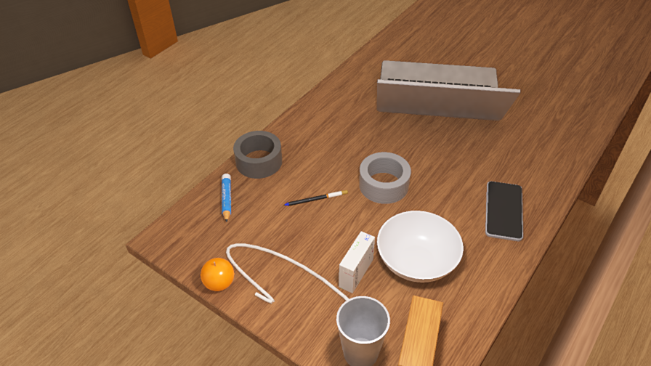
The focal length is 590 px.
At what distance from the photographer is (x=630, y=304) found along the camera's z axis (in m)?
2.16

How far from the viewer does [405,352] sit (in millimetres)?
928

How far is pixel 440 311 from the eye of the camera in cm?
97.8

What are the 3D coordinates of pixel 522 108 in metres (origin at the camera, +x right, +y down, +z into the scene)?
(0.489, -0.185, 1.460)

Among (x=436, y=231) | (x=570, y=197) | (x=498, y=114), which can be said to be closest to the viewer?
(x=436, y=231)

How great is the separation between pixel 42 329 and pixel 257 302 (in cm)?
139.6

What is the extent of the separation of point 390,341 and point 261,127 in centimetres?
195.3

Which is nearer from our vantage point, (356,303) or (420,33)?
(356,303)

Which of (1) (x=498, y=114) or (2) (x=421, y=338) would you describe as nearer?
(2) (x=421, y=338)

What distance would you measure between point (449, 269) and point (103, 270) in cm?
162.8

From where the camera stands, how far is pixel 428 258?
114.6 centimetres

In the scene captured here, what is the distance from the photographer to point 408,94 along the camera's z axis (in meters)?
1.32

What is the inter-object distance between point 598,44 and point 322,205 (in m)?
0.97

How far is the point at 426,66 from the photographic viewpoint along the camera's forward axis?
156.5 centimetres

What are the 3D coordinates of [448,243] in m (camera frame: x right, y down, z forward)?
(0.240, 0.118, 1.144)

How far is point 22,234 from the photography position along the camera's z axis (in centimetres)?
241.6

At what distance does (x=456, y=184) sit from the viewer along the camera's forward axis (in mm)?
1285
